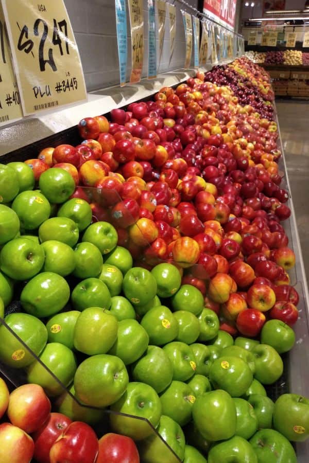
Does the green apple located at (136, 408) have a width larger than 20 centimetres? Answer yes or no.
no
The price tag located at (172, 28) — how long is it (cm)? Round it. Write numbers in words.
twenty-three centimetres
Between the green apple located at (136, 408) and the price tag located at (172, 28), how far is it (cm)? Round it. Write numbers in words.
one hundred fifty-six centimetres
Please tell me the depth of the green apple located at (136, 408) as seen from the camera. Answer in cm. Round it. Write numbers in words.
seventy centimetres
